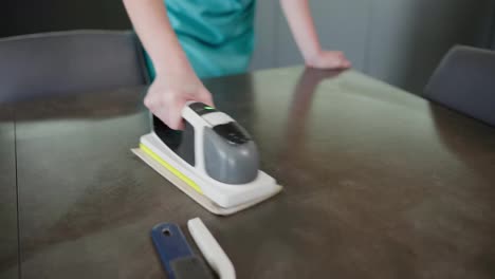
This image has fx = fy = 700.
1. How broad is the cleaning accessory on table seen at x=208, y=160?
~0.15 m
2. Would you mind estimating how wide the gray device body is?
~0.09 m
